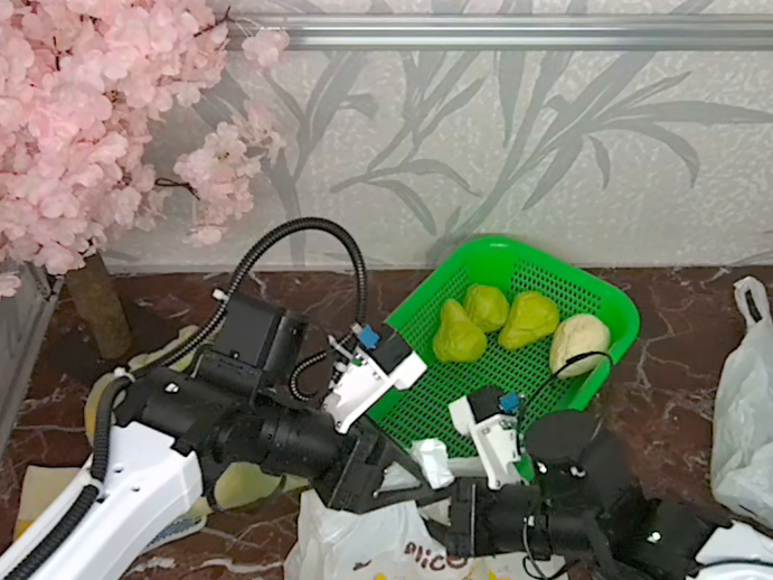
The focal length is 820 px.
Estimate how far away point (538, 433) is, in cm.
63.5
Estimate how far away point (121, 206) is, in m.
0.914
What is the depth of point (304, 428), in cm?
65.4
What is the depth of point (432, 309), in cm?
110.0
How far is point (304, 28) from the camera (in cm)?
103.5
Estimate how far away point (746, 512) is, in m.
0.930
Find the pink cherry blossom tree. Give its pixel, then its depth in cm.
(2, 62), 73.2 cm
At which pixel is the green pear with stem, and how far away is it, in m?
(456, 340), 1.071 m
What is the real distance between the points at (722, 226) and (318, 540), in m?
0.789
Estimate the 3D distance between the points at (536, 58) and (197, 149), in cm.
44.3
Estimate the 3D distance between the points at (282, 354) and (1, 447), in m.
0.623
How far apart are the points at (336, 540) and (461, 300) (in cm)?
46.8
